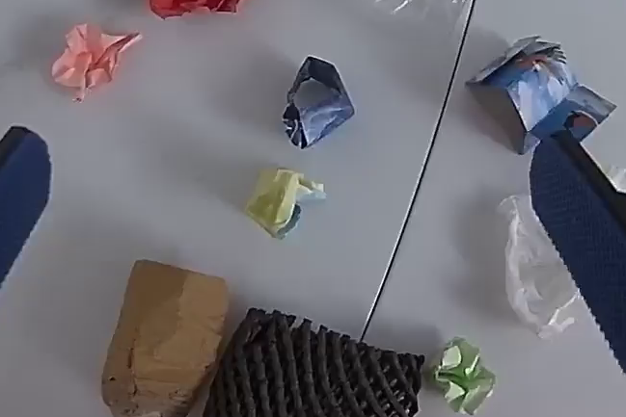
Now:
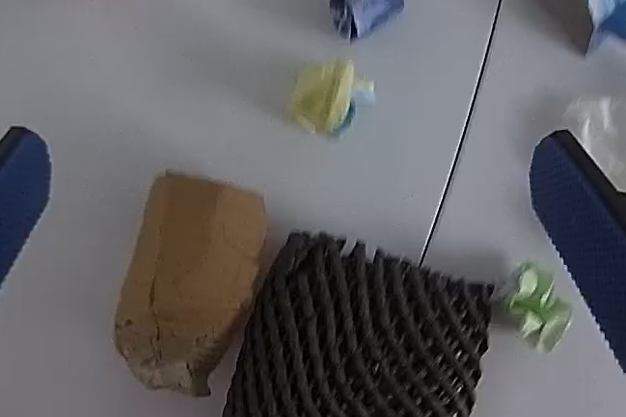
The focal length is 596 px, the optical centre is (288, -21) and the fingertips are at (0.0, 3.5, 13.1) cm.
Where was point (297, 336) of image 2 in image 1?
[251, 394]
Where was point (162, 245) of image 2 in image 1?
[139, 320]
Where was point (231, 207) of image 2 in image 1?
[196, 289]
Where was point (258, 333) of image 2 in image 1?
[220, 391]
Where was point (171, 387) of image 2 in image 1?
out of view
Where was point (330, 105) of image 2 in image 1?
[277, 210]
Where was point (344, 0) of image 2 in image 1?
[297, 113]
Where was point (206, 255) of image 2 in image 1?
[176, 328]
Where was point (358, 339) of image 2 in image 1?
[302, 399]
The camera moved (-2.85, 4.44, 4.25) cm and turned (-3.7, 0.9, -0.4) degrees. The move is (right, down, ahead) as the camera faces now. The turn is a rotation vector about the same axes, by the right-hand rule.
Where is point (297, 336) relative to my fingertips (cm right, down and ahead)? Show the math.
In image 1: (251, 394)
Lens distortion: too large to triangulate
Depth by eye: about 22.1 cm
Right of the camera: about 0.4 cm
Down from the camera: about 15.2 cm
Offset = (right, down, depth) - fingertips = (0.4, 15.2, 22.1) - (0.0, 3.5, 13.1) = (0.4, 11.7, 9.0) cm
Would closing now pinch that exact spot? no
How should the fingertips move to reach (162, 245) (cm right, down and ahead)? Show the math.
In image 1: (139, 320)
Lens distortion: too large to triangulate
Depth by eye: about 23.4 cm
Right of the camera: about -5.4 cm
Down from the camera: about 11.4 cm
Offset = (right, down, depth) - fingertips = (-5.4, 11.4, 23.4) - (0.0, 3.5, 13.1) = (-5.4, 7.9, 10.3) cm
Would closing now pinch that exact spot? no
